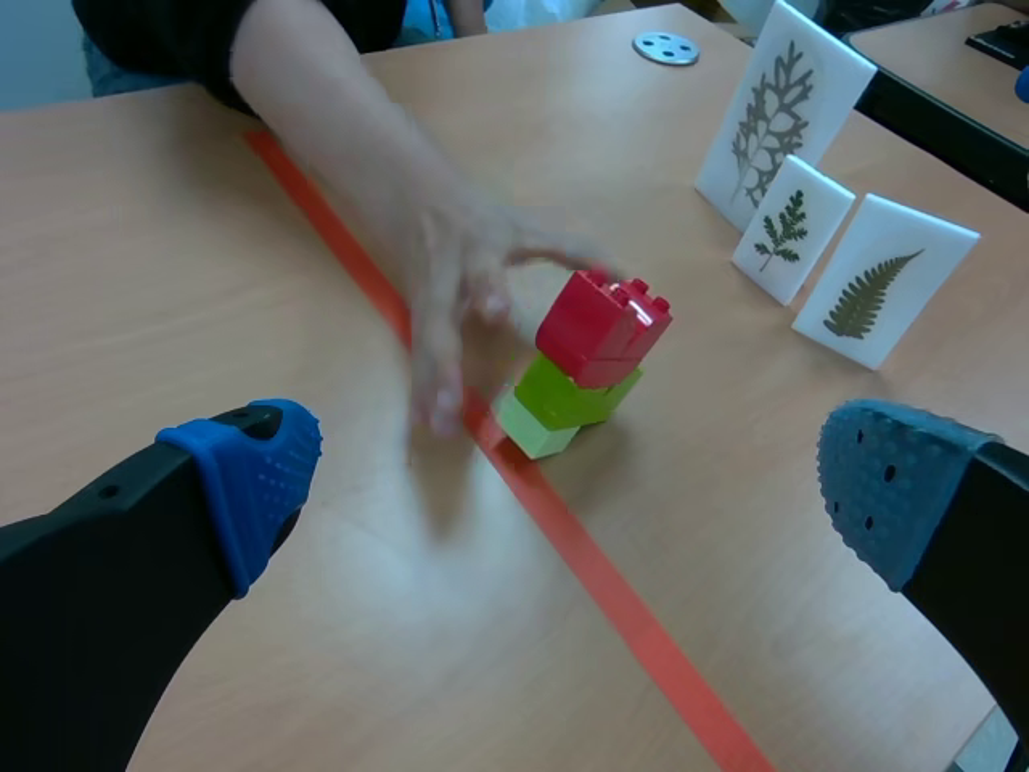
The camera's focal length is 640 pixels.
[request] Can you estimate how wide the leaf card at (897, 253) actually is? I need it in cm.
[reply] Just about 6.3cm.
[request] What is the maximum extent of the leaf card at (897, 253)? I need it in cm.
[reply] About 10.6cm, I think.
